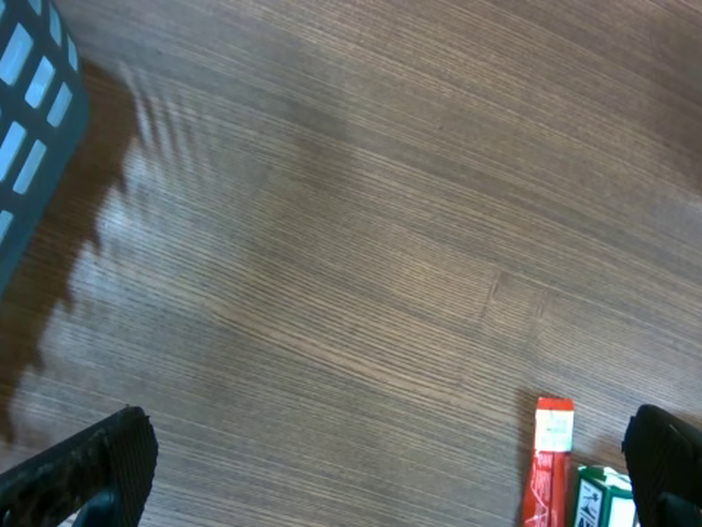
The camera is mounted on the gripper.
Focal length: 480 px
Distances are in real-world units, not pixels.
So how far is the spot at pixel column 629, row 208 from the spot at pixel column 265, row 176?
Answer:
25.8 centimeters
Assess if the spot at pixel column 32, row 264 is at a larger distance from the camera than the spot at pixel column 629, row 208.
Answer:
No
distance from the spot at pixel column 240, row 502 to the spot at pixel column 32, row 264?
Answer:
18.1 centimeters
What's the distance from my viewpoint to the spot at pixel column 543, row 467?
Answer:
29.5 centimeters
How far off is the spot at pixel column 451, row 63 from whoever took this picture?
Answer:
32.9 centimeters
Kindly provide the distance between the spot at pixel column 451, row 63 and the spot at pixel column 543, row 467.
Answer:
28.0 centimeters
